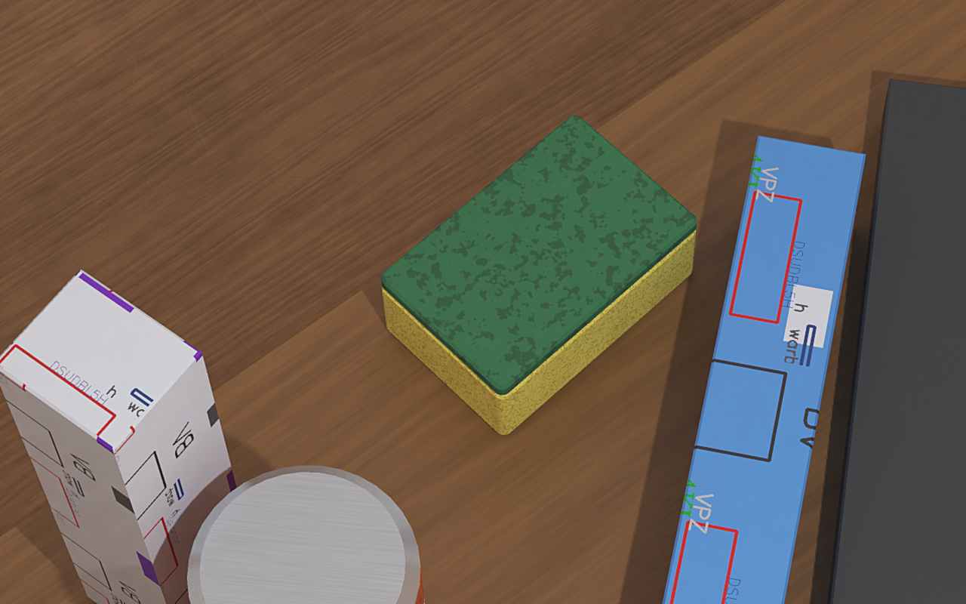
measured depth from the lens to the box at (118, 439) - 0.726m
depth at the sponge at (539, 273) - 0.898m
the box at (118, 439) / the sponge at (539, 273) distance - 0.213m
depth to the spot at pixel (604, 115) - 1.922m
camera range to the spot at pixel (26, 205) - 1.899m
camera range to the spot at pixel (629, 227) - 0.906m
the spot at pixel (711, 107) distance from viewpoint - 0.971m
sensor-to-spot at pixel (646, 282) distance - 0.909m
